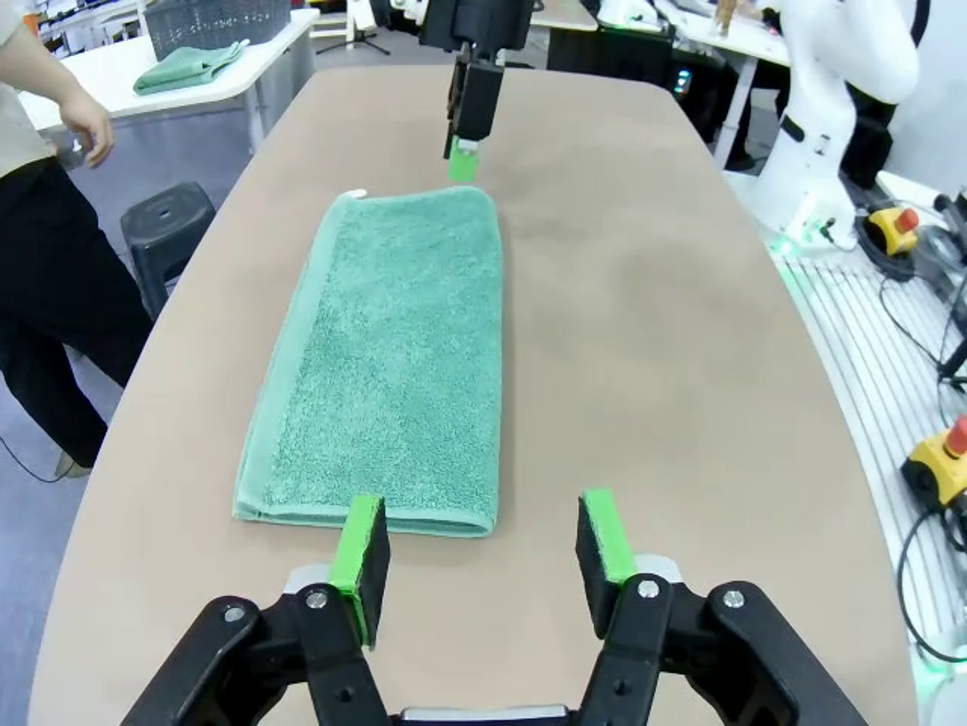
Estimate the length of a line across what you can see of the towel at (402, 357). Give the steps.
Real span: about 17.4 cm
Edge pixels: (276, 347), (502, 365)
Span in the image = sqrt((502 - 276)^2 + (365 - 347)^2) = 227 px
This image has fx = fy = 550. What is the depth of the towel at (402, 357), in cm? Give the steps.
Distance from the camera = focal length * real span / span in the image = 550 * 17.4 / 227 = 42.2 cm
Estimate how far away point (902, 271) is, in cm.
76.2
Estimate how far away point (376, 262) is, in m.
0.466
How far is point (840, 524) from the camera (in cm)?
33.5
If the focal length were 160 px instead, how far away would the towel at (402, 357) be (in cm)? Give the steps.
Distance from the camera = focal length * real span / span in the image = 160 * 17.4 / 227 = 12.3 cm
